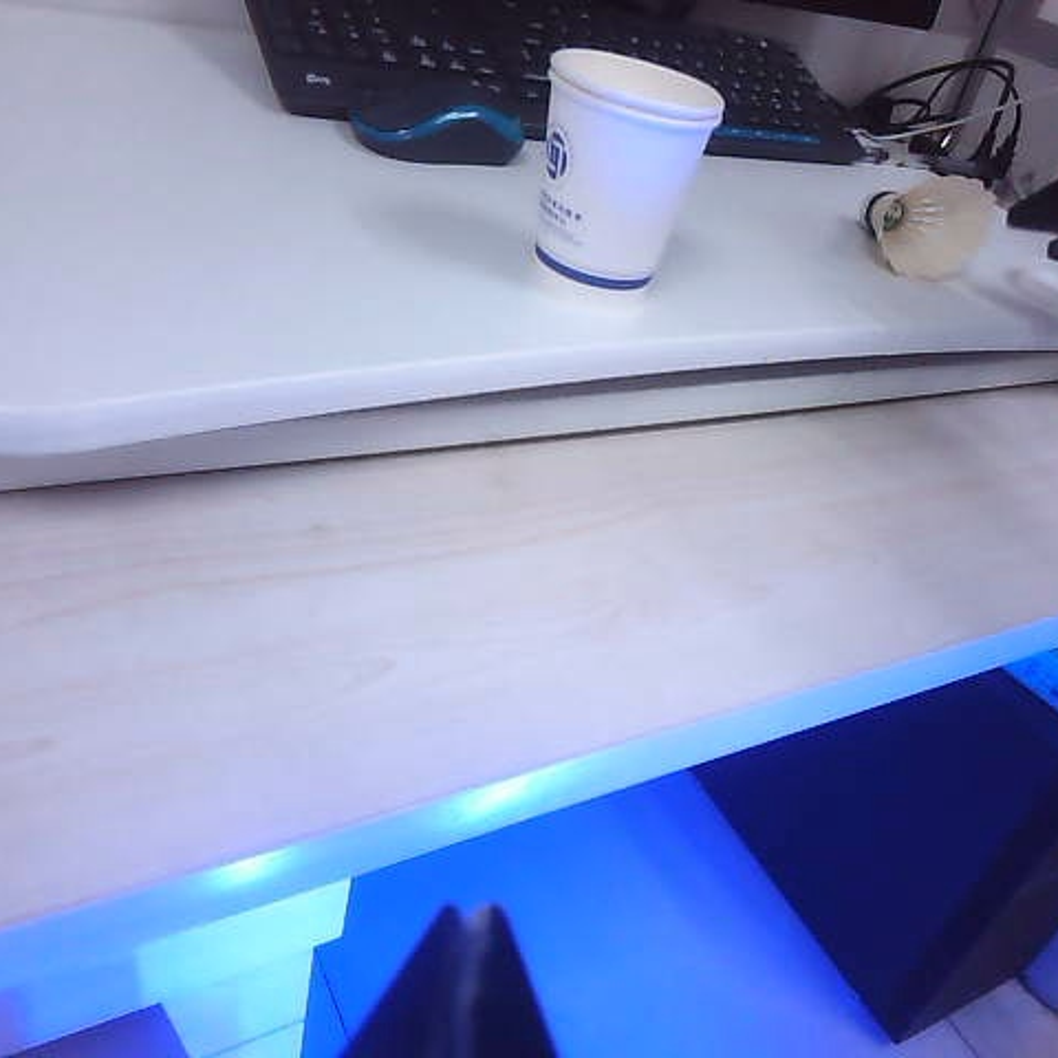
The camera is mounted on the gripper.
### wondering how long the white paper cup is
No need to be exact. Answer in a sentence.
Lengthwise, the white paper cup comes in at around 9 centimeters.

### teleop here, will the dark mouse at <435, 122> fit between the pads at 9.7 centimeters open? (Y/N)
Y

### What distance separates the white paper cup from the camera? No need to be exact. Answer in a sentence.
The white paper cup sits 39 centimeters from the camera.

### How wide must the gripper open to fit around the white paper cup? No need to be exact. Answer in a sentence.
From the image, the width of the white paper cup is estimated at 6 centimeters.

